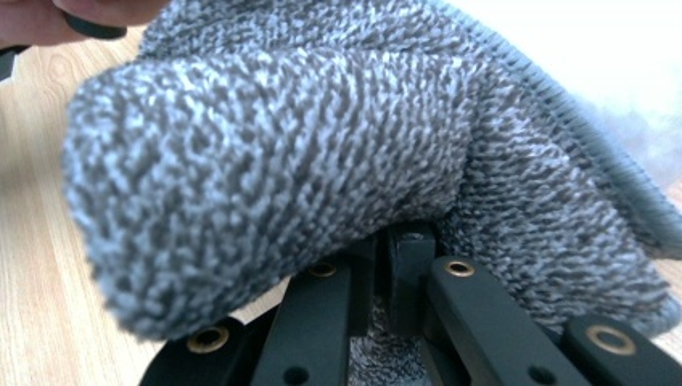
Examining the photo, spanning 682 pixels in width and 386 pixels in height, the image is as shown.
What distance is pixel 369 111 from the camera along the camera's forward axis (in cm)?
6.2

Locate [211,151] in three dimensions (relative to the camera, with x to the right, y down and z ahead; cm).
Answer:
(-2.3, -0.7, 6.2)

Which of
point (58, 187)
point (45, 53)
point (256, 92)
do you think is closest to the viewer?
point (256, 92)

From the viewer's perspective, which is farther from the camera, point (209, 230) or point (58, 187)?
point (58, 187)

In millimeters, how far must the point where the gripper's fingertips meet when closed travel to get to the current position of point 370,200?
45

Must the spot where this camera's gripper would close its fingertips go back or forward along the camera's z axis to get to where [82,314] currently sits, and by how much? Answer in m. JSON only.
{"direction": "forward", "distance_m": 0.071}

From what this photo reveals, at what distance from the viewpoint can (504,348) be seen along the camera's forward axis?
0.168 feet

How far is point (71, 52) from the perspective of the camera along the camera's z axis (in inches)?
13.24

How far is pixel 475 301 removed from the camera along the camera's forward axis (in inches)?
2.44

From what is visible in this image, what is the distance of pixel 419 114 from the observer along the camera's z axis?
0.224 feet

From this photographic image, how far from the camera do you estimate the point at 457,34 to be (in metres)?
0.095

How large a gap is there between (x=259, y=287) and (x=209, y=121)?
0.031 meters

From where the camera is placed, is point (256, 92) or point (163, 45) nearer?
point (256, 92)

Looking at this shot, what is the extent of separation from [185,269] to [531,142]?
7.5 centimetres

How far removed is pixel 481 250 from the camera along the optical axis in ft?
0.285

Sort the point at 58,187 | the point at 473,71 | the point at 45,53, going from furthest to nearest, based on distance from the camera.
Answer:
the point at 45,53, the point at 58,187, the point at 473,71

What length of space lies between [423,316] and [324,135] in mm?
47

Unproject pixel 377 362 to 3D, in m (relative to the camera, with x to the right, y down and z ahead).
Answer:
(0.010, 0.046, 0.094)

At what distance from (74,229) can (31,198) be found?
0.059 metres

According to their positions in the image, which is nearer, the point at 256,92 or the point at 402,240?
the point at 256,92

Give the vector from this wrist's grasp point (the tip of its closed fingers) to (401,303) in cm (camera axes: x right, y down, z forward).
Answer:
(0.5, 1.9, -3.3)

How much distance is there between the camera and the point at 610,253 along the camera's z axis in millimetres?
76

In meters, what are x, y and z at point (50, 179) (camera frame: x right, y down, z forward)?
(-0.204, -0.009, 0.245)

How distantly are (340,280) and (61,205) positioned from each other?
0.799 feet

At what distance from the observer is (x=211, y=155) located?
0.204 ft

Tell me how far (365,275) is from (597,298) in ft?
0.172

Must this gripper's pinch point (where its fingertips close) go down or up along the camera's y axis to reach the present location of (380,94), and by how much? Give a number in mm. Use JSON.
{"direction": "up", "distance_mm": 25}
